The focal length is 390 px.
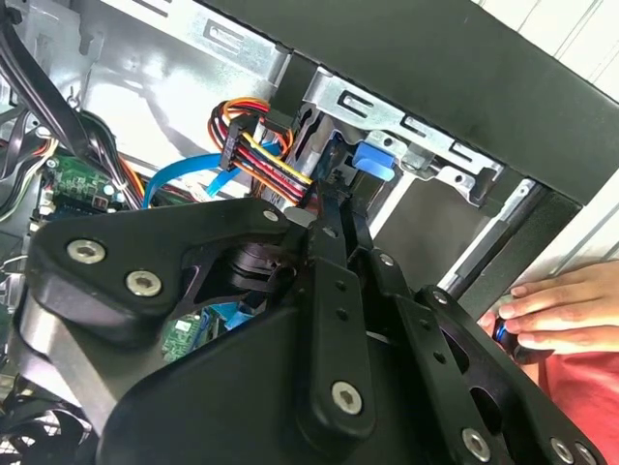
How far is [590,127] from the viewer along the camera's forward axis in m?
0.137

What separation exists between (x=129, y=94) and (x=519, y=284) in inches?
16.38

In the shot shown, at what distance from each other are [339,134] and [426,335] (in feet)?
0.313

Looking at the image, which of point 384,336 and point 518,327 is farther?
point 518,327

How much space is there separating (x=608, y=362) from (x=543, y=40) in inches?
19.40

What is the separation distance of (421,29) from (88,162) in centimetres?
19.5

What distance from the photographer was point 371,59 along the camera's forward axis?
0.393 feet

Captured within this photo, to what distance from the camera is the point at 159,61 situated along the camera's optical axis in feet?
0.887

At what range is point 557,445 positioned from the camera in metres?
0.077

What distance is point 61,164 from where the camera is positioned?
287mm

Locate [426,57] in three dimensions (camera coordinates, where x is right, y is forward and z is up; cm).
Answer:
(3.7, 12.1, 5.5)

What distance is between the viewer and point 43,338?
70mm

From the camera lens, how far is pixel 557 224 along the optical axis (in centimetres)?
15.7

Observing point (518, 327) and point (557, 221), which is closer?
point (557, 221)

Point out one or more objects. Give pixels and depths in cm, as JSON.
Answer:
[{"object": "drive cage", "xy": [426, 136], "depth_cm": 13.9}, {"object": "disk", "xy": [372, 160], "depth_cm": 15.0}]

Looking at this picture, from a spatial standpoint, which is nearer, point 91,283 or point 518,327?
point 91,283

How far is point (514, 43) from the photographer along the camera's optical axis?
120 mm

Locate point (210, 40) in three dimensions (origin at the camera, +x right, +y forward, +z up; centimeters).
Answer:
(-3.0, 11.6, 5.8)
